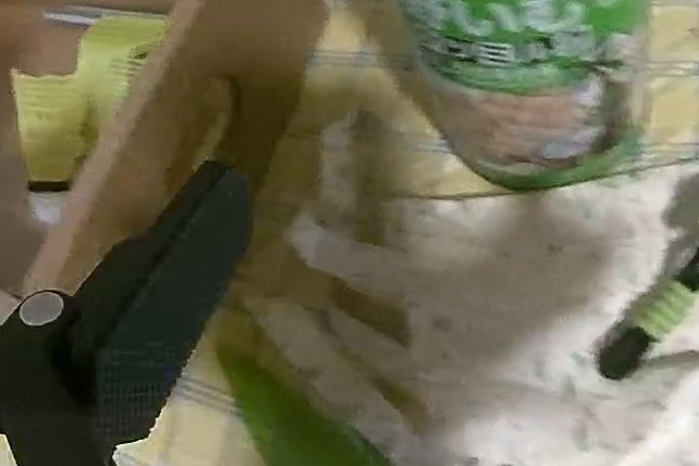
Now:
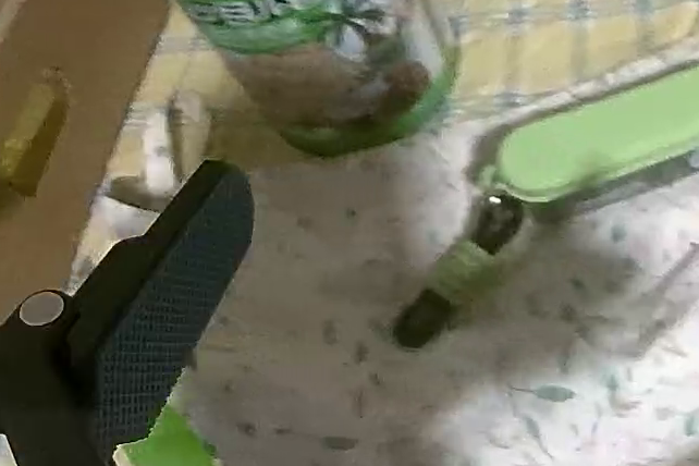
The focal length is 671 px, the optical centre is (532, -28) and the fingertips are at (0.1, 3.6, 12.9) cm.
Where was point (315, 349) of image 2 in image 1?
[525, 380]
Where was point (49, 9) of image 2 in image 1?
[223, 13]
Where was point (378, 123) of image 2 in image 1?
[581, 163]
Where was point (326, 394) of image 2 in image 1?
[539, 426]
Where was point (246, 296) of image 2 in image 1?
[457, 327]
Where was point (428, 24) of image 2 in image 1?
[642, 72]
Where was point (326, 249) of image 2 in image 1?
[529, 284]
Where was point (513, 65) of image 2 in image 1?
out of view
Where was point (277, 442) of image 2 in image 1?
out of view
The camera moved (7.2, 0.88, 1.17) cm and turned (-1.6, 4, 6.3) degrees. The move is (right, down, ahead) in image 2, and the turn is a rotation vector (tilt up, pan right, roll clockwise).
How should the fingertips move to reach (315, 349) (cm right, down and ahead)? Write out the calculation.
Match in image 1: (525, 380)
Lens distortion: too large to triangulate
Depth by eye ~ 19.0 cm
Right of the camera ~ -7.3 cm
Down from the camera ~ 12.6 cm
Offset = (right, down, depth) - fingertips = (-7.3, 12.6, 19.0) - (0.1, 3.6, 12.9) = (-7.4, 9.0, 6.1) cm
Between the fingers? no
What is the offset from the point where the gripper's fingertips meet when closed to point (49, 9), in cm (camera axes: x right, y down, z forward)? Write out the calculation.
Match in image 1: (223, 13)
Lens distortion: too large to triangulate
Depth by eye ~ 24.9 cm
Right of the camera ~ -22.2 cm
Down from the camera ~ 1.7 cm
Offset = (right, down, depth) - fingertips = (-22.2, 1.7, 24.9) - (0.1, 3.6, 12.9) = (-22.3, -1.9, 12.0) cm
Between the fingers? no
